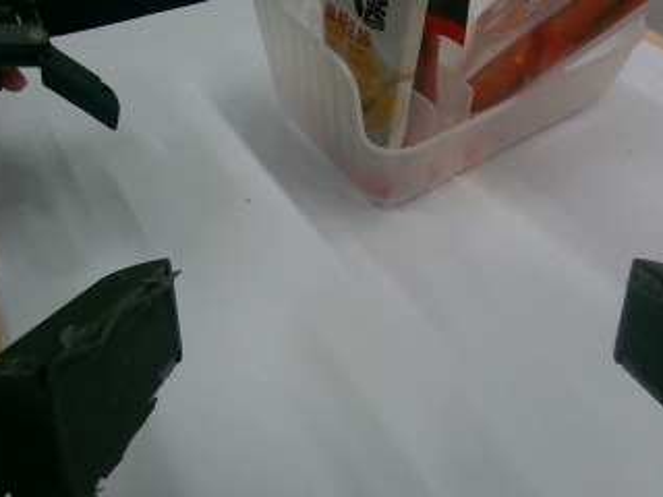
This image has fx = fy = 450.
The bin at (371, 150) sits 8.7 in from the camera.
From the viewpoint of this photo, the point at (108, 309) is 2.8 in away.
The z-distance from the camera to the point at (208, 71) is 14.1 in.
